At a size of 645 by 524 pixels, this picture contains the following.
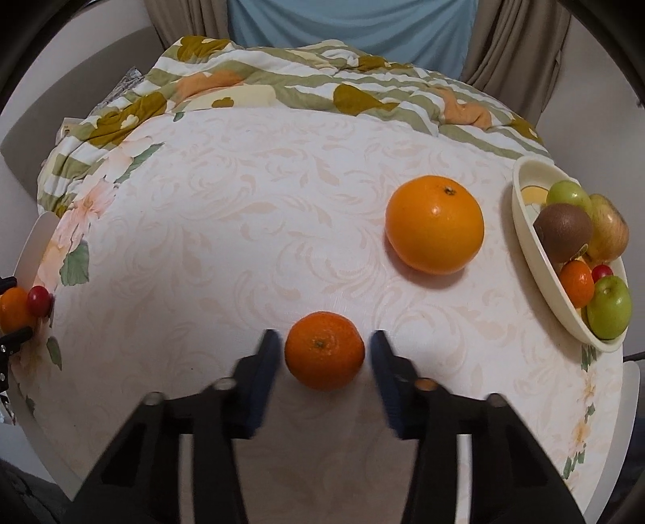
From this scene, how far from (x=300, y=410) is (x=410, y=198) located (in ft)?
0.395

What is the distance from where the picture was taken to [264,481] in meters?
0.092

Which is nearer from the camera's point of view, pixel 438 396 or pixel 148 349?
pixel 438 396

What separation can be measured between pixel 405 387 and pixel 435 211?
0.081m

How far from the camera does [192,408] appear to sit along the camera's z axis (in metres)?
0.065

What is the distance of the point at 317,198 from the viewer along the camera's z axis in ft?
0.543

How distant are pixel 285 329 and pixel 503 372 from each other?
0.136 metres

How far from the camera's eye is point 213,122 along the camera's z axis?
21.8 centimetres

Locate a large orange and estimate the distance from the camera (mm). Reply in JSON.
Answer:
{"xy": [434, 224], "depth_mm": 108}

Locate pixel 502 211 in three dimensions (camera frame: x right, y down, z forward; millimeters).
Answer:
(155, -55, 168)

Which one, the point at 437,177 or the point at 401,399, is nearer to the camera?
the point at 401,399

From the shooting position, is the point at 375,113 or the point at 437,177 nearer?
the point at 437,177

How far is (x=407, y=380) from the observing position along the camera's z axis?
7.9 centimetres

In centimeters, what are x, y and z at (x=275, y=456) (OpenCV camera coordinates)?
(-2.4, 9.2, 9.9)

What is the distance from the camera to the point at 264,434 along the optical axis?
104 millimetres

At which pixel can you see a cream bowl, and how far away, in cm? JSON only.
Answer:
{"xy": [531, 246], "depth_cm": 12.1}

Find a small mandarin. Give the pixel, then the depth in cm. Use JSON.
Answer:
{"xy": [324, 356], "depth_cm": 9.6}

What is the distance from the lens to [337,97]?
0.506 meters

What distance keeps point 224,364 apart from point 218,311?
0.031m

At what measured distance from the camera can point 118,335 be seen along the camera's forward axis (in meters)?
0.122
